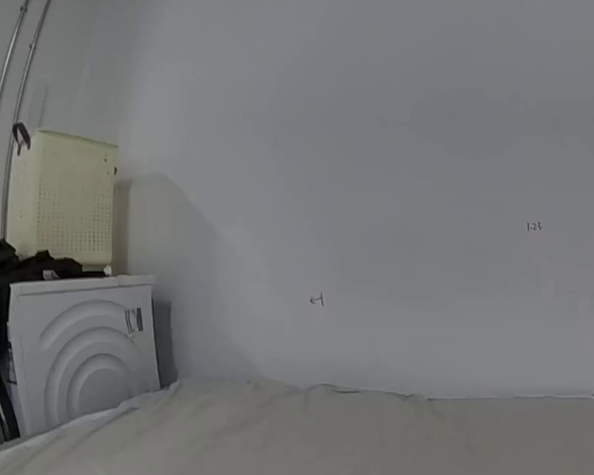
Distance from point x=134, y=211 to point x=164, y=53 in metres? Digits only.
0.67
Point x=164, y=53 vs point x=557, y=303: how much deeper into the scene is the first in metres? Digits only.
0.82
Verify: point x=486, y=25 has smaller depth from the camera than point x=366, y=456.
Nope
